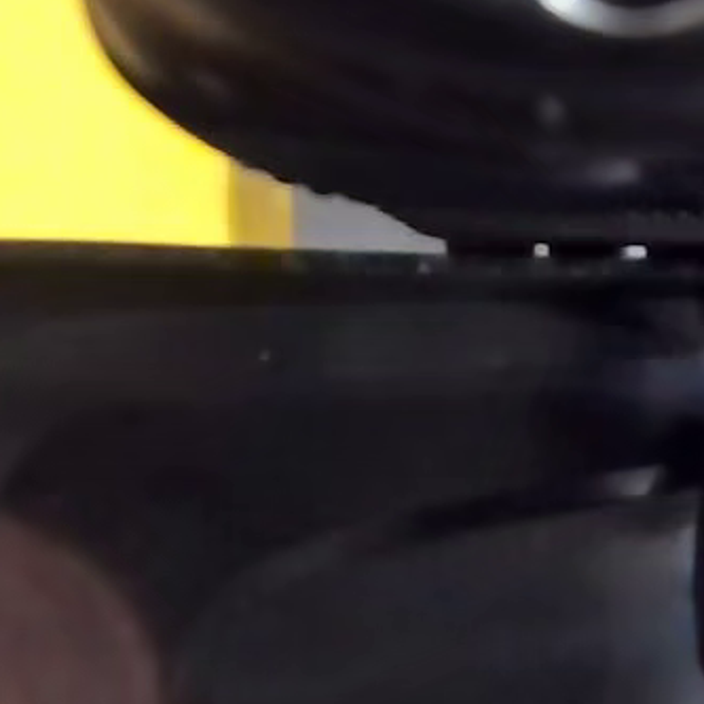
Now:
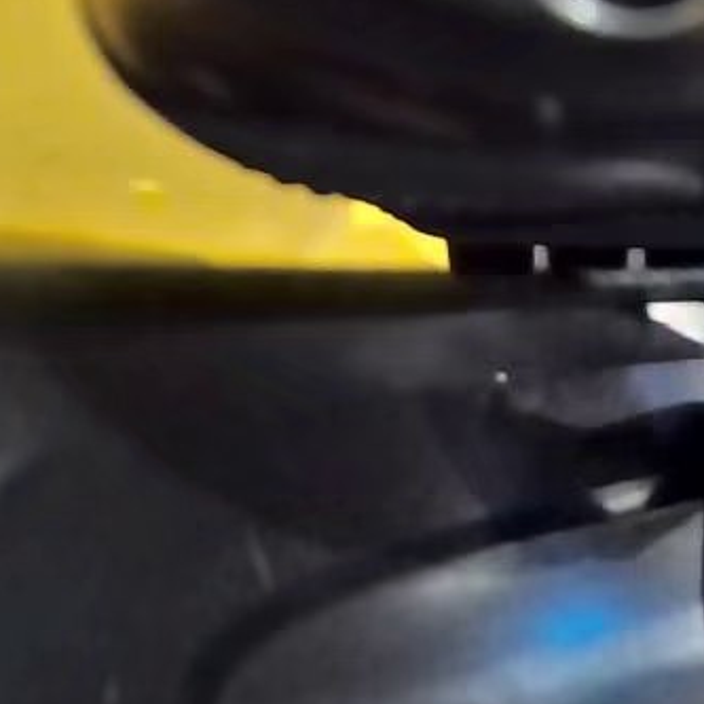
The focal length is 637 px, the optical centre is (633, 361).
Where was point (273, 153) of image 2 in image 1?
on the gripper
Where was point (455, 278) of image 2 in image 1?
on the gripper
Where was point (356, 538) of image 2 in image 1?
moved
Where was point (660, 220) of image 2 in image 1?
on the gripper
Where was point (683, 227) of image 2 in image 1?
on the gripper
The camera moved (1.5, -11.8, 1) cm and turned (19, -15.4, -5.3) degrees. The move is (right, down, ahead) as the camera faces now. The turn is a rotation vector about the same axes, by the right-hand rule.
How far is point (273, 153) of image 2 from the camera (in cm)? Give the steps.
Match in image 1: it moves with the camera, so can't triangulate
Estimated depth ≈ 5.8 cm
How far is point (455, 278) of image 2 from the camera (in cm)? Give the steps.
Match in image 1: it moves with the camera, so can't triangulate
Estimated depth ≈ 10.1 cm
